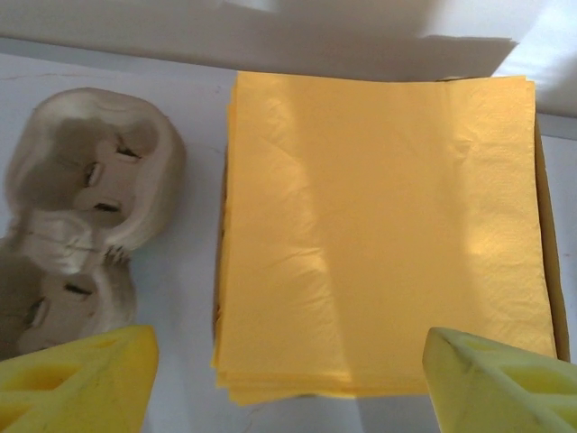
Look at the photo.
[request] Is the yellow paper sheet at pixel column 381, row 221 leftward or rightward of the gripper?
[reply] Right
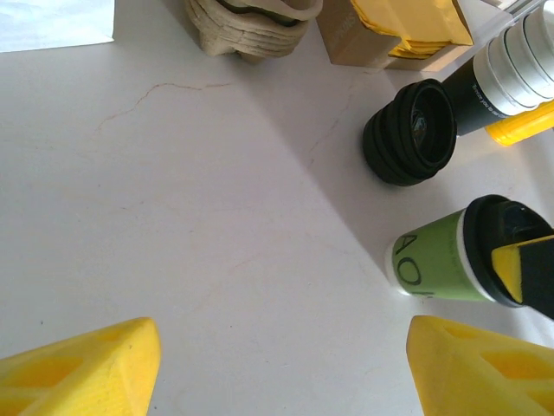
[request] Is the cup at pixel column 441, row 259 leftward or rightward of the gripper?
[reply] Right
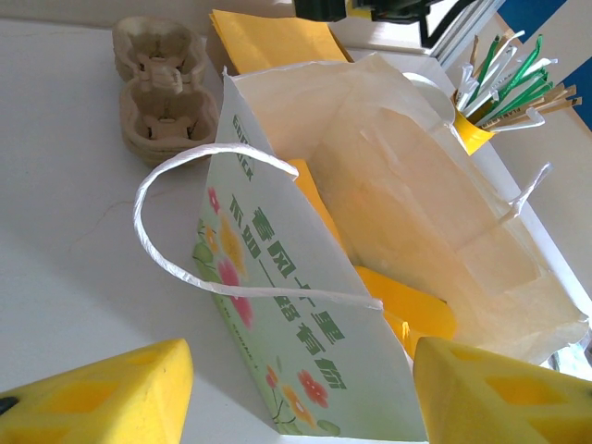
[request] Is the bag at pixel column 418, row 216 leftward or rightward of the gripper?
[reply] Right
